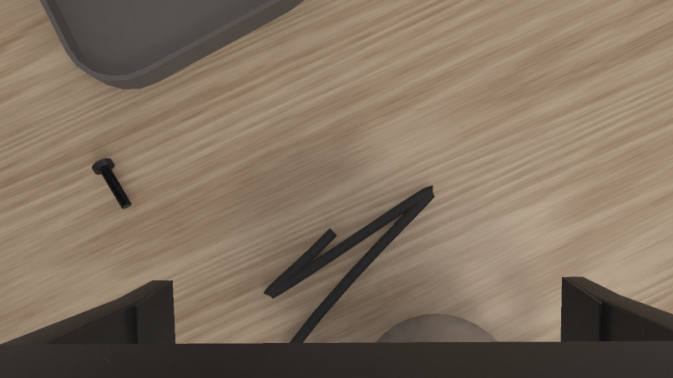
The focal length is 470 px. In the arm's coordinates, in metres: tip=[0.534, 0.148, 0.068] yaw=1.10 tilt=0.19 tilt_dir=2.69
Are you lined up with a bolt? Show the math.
Bolt: at (112, 180)
Where the gripper would land: (366, 271)
Offset right in the image ~ -0.144 m
Offset up in the image ~ 0.052 m
Image right, in the arm's axes = (cos(yaw), sin(yaw)) = (cos(1.10), sin(1.10)) = (0.454, 0.891)
Image up, in the arm's axes = (-sin(yaw), cos(yaw)) = (-0.891, 0.454)
Move = offset right * image right + offset up * image up = -0.144 * (0.454, 0.891) + 0.052 * (-0.891, 0.454) = (-0.112, -0.105) m
Target = tip + move = (0.534, 0.148) + (-0.112, -0.105) = (0.422, 0.043) m
Length of the move = sqrt((-0.112)**2 + (-0.105)**2) = 0.154 m
Lined up (within 0.02 m)? 0.154 >= 0.02, so no
